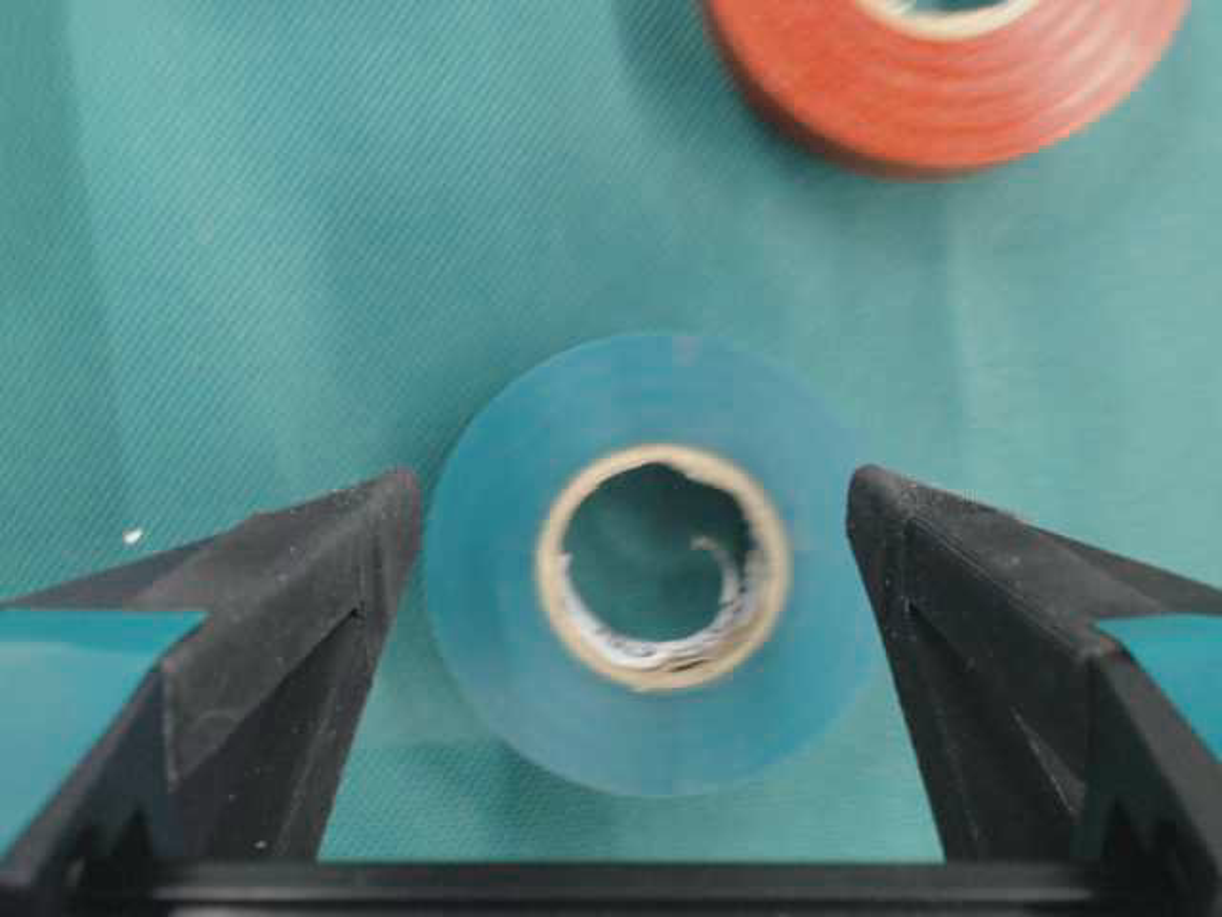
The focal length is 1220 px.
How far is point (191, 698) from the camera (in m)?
0.10
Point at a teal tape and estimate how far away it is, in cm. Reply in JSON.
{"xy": [652, 564], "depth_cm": 20.0}
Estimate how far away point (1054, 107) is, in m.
0.18
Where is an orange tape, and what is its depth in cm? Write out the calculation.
Position in the image: (946, 85)
Endpoints: (747, 87), (1135, 87)
Size in pixels = 1135 - 747 = 388 px
Real size ≈ 5.7 cm
Distance = focal length * real size / size in pixels = 1220 * 5.7 / 388 = 17.9 cm
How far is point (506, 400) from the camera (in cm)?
18.3
